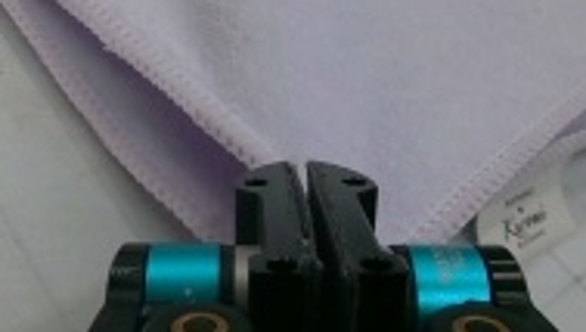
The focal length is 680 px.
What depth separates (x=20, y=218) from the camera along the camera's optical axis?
122 mm

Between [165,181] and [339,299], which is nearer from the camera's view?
[339,299]

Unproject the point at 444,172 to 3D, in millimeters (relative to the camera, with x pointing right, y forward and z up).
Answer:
(32, 145, -1)

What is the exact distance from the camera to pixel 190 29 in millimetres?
142

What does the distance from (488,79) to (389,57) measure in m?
0.027

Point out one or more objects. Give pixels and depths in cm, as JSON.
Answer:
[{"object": "small white label", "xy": [531, 218], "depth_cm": 16.2}]

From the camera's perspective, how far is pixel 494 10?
19.2 centimetres

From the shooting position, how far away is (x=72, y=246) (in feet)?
0.400

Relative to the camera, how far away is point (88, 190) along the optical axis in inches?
5.12

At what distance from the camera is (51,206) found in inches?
4.95

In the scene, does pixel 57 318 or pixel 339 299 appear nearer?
pixel 339 299

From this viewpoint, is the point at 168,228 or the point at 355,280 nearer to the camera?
the point at 355,280

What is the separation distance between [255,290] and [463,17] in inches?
5.19

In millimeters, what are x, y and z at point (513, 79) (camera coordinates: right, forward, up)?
(55, 178, 22)

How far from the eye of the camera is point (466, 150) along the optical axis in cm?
15.4

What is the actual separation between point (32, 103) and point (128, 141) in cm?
3.0

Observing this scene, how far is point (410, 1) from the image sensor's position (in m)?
0.184

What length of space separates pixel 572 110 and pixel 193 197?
0.349 ft
